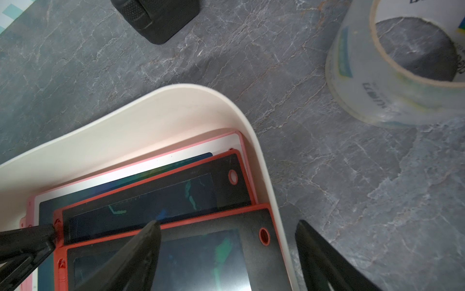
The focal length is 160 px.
Input: wrist view, fingers at the tape roll, up or down?
Output: Up.
Input: Tell me the along-axis distance from the gripper's tips to the tablet at pixel (207, 187).
Output: 4.6 centimeters.
Input: I need to line up with the tablet at pixel (207, 187). How far sideways?
Output: 1.9 centimeters to the left.
Input: how far is the tape roll off the gripper centerline, left or right?
Output: 9.4 centimeters to the right.
